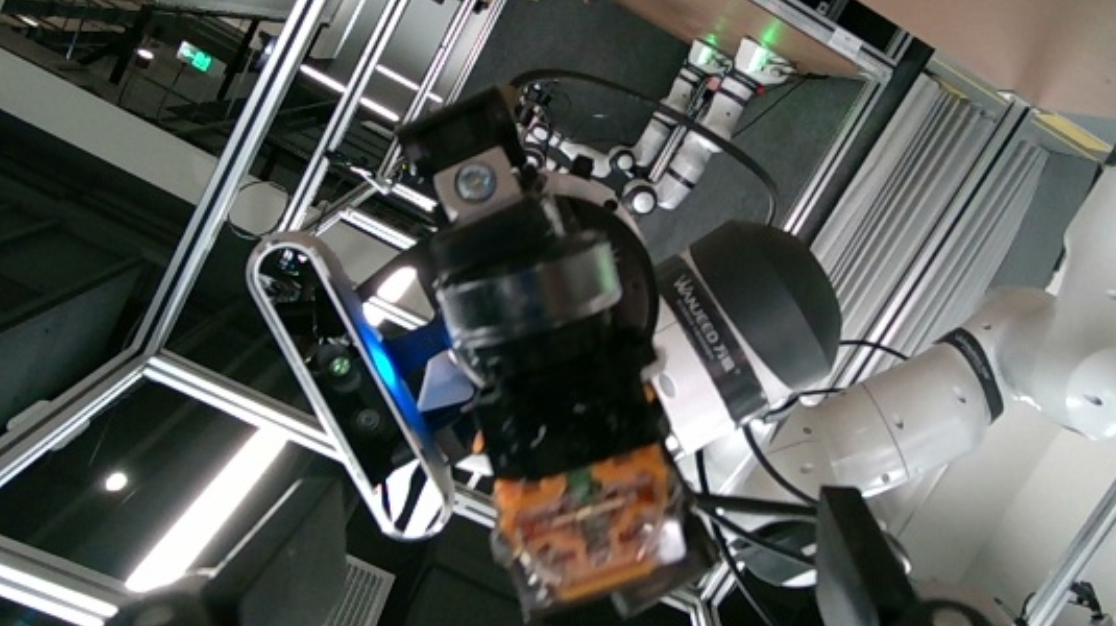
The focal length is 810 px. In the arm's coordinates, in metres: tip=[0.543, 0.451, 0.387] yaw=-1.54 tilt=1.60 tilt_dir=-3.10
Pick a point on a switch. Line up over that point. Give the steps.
Switch: at (587, 508)
Spot straight below the gripper: (633, 427)
Gap right in the image ≈ -0.002 m
Gap up in the image ≈ 0.007 m, after correcting for the viewing angle (in raw pixels, the point is below the landing spot)
Image right, in the arm's axes = (cos(yaw), sin(yaw)) = (cos(-1.54), sin(-1.54)) = (0.031, -1.000)
Image up, in the arm's axes = (-sin(yaw), cos(yaw)) = (1.000, 0.031)
Move = gap right × image right + gap up × image up = -0.002 × (0.031, -1.000) + 0.007 × (1.000, 0.031) = (0.007, 0.002) m
New position = tip + move = (0.543, 0.451) + (0.007, 0.002) = (0.550, 0.453) m
Length of the move = √(0.007² + 0.002²) = 0.007 m
Lined up to begin with (within 0.02 m)? 0.007 < 0.02, so yes
